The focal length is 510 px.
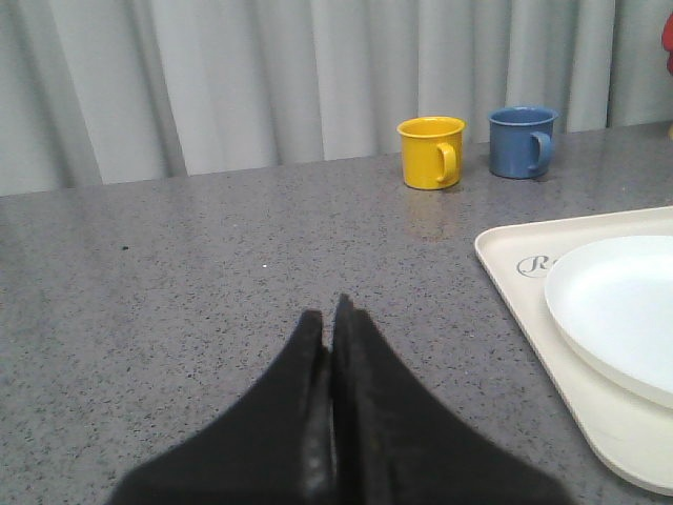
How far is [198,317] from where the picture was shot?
424 mm

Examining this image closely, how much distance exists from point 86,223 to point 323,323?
375mm

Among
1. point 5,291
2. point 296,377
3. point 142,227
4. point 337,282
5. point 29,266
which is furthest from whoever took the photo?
point 142,227

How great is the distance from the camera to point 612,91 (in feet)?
2.425

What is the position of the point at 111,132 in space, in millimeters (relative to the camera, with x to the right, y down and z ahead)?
(-307, -132, 708)

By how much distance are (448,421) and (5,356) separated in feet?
1.423

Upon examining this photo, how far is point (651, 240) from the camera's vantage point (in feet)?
1.374

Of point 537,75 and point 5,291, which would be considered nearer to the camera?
point 5,291

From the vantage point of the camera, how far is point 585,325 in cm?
36.1

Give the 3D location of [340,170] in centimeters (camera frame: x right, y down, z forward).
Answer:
(0.4, -8.0, 70.5)

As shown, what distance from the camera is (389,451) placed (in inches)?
2.56

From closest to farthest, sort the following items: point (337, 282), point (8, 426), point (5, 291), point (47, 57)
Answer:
point (8, 426) < point (337, 282) < point (5, 291) < point (47, 57)

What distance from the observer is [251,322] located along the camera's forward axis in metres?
0.409

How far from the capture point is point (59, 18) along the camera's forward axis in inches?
25.10

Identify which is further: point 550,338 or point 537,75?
point 537,75

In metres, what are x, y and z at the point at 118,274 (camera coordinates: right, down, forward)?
(-0.213, 0.044, 0.504)

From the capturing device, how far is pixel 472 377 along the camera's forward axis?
0.332 meters

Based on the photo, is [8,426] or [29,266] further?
[29,266]

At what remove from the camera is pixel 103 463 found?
30.1cm

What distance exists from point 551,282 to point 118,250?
1.391ft

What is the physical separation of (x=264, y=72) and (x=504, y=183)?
1.135 feet

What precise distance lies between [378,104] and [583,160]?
10.93 inches

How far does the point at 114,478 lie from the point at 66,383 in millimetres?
104
